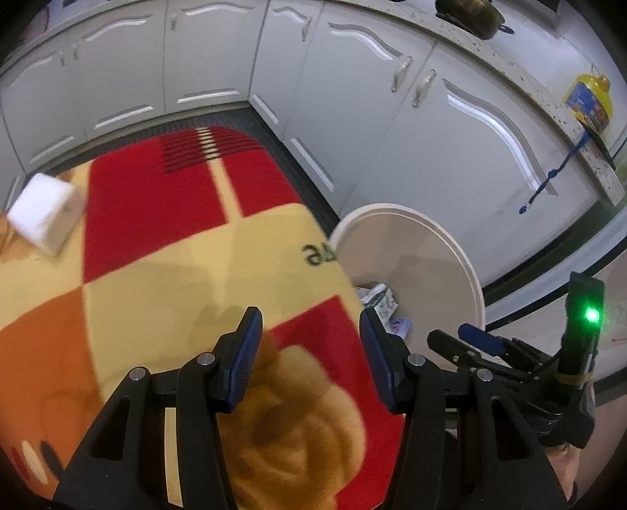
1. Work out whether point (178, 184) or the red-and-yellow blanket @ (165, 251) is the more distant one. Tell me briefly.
Point (178, 184) is the more distant one.
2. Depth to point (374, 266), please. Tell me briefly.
Looks like 18.1 in.
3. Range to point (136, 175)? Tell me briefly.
Estimated at 6.8 in.
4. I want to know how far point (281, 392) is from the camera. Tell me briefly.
Point (281, 392) sits about 5.0 in away.
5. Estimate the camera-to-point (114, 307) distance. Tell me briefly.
Maybe 4.7 in.
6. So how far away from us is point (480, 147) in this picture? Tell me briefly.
I'd say 13.8 in.
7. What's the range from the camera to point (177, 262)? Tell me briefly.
5.8 in or so.
